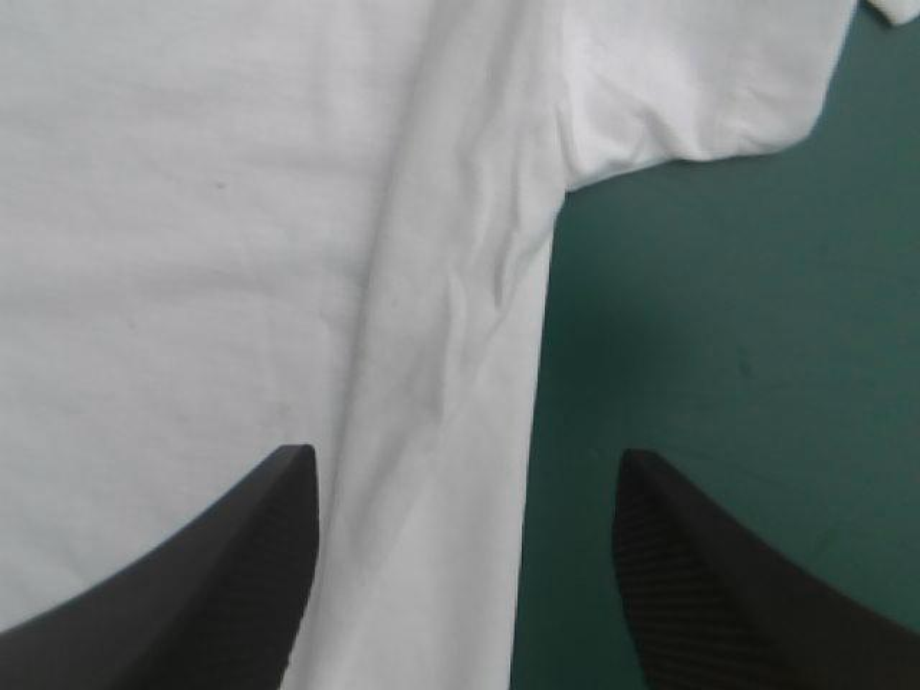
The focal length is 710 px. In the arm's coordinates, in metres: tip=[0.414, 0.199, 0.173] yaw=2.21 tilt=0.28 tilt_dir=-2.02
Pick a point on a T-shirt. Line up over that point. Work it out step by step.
T-shirt: pixel (279, 209)
Where the gripper would land: (499, 393)
Offset right in the picture ~ -0.065 m
Offset up in the picture ~ 0.051 m
Picture right, in the arm's axes = (cos(yaw), sin(yaw)) = (cos(2.21), sin(2.21)) = (-0.597, 0.803)
Picture up, in the arm's axes = (-sin(yaw), cos(yaw)) = (-0.803, -0.597)
Move = offset right * picture right + offset up * picture up = -0.065 * (-0.597, 0.803) + 0.051 * (-0.803, -0.597) = (-0.002, -0.083) m
Target = tip + move = (0.414, 0.199) + (-0.002, -0.083) = (0.412, 0.116) m
Distance to move = sqrt((-0.002)**2 + (-0.083)**2) = 0.083 m
Lined up before the move (within 0.02 m)? 0.083 >= 0.02, so no
